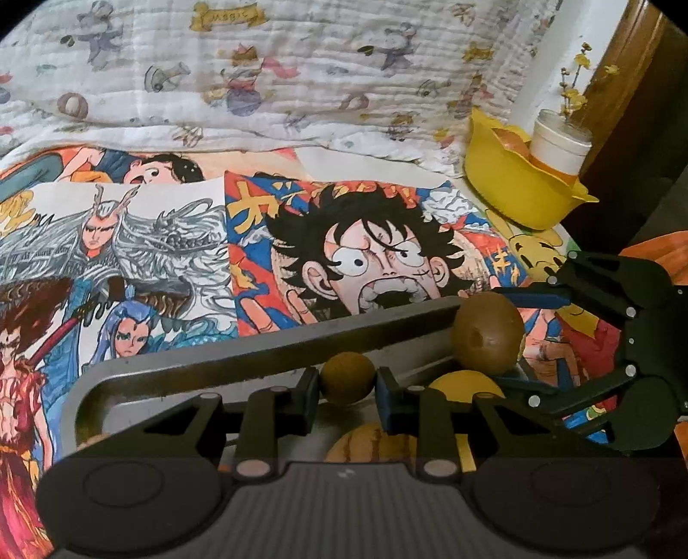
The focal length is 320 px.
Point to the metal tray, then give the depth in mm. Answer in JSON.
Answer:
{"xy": [275, 344], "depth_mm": 171}

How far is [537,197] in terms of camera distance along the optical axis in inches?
12.99

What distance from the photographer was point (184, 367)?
5.78 inches

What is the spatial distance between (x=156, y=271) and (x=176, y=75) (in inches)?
7.65

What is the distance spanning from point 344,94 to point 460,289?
24.5cm

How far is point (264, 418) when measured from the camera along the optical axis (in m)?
0.09

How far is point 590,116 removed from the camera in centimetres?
33.2

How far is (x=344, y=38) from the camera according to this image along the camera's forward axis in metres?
0.24

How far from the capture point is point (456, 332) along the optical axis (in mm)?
185

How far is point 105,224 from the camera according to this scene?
19.4 cm

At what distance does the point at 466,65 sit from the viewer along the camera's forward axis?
30.7 cm

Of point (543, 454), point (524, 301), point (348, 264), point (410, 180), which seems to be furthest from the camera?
point (410, 180)

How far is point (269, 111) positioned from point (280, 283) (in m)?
0.20

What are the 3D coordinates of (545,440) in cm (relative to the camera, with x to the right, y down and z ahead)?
(5.0, 3.5, 6.2)

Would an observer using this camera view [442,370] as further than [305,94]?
No

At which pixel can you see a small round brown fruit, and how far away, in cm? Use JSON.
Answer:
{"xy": [347, 379], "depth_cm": 15.2}

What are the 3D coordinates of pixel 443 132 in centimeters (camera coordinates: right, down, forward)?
(14.2, -24.5, 40.9)

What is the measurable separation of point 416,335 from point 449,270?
0.09 meters

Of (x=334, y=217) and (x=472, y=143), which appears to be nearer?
(x=334, y=217)
